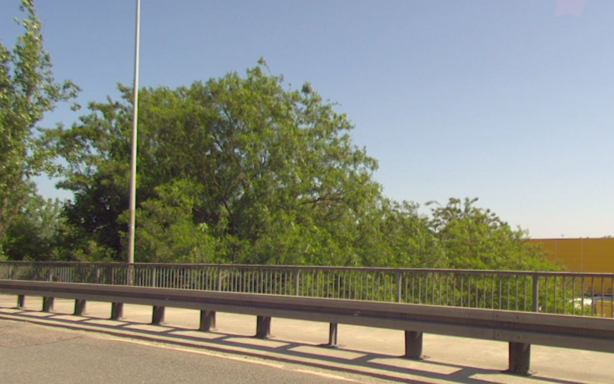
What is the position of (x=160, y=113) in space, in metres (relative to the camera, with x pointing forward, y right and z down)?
(23.24, -5.54, -2.90)

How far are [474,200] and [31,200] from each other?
35.2 metres

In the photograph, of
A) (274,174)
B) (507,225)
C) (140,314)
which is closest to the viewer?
(140,314)

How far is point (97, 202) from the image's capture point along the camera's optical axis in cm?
2382

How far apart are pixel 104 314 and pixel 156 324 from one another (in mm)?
2726

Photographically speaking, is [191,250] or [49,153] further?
[49,153]

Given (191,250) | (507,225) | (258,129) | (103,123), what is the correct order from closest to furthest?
(191,250) < (258,129) < (103,123) < (507,225)

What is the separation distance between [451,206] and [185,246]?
24.9 metres

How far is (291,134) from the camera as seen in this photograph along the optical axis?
19437 millimetres

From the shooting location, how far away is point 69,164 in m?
27.9

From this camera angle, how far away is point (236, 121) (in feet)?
67.3

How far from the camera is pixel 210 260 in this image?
52.6ft

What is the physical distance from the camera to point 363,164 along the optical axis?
78.4 ft

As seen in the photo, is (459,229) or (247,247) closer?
(247,247)

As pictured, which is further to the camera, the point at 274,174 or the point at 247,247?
the point at 274,174

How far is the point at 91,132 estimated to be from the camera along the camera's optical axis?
86.1 ft

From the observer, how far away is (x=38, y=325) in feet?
37.7

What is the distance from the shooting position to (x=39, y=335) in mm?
10192

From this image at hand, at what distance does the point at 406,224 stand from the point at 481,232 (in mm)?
10241

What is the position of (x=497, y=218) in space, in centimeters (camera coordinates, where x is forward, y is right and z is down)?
(3645, 1183, 158)

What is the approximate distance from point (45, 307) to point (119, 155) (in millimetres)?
9576

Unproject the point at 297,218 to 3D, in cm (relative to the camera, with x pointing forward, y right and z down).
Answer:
(2028, -31, 87)

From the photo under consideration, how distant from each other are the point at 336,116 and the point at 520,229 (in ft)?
51.3
